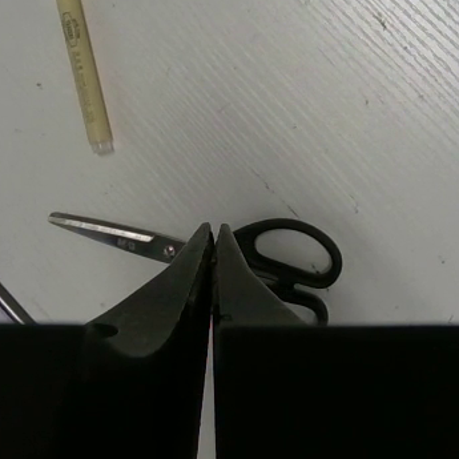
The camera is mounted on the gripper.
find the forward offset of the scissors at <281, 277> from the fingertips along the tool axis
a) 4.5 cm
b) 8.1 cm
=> a)
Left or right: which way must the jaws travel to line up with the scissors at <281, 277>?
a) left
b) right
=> b)
